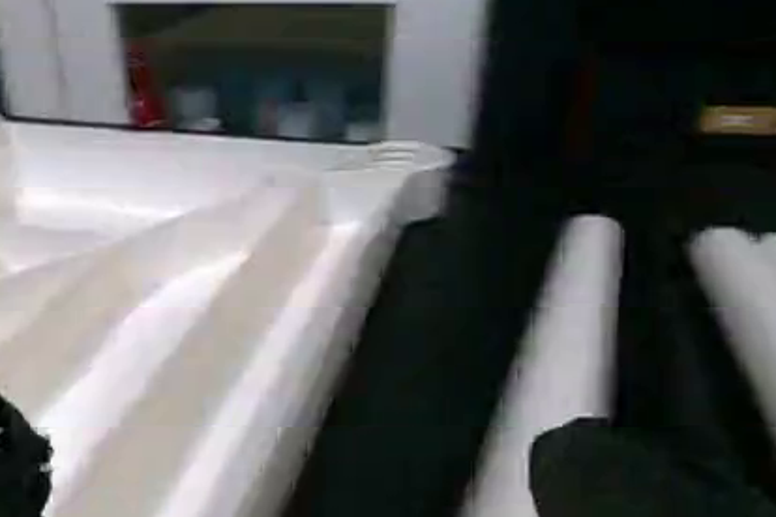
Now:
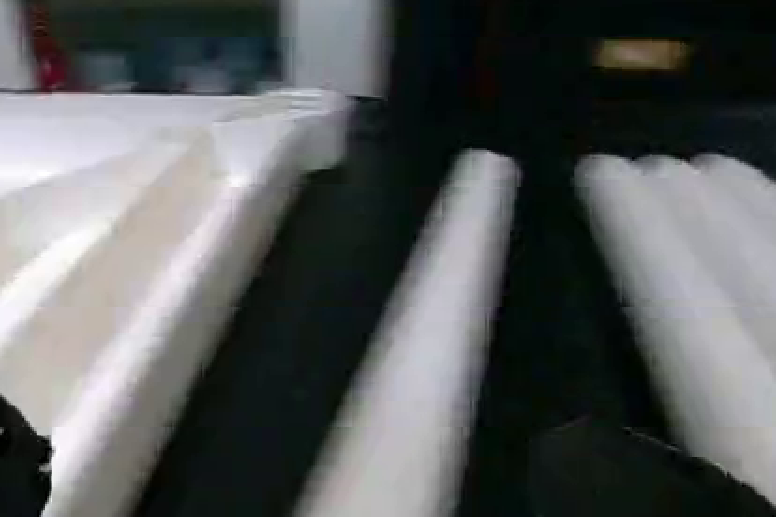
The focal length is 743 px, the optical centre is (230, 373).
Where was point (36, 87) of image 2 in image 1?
[134, 122]
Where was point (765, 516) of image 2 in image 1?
on the gripper
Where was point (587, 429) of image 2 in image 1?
on the gripper
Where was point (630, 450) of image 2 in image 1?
on the gripper
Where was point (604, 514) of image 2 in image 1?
on the gripper
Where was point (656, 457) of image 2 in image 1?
on the gripper
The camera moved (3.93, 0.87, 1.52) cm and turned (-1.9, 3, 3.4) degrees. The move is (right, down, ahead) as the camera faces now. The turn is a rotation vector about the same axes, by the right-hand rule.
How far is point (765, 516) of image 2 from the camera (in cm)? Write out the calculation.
Same point in image 1: it moves with the camera, so can't triangulate
Estimated depth ≈ 6.8 cm
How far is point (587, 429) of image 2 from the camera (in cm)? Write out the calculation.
Same point in image 1: it moves with the camera, so can't triangulate
Estimated depth ≈ 8.8 cm
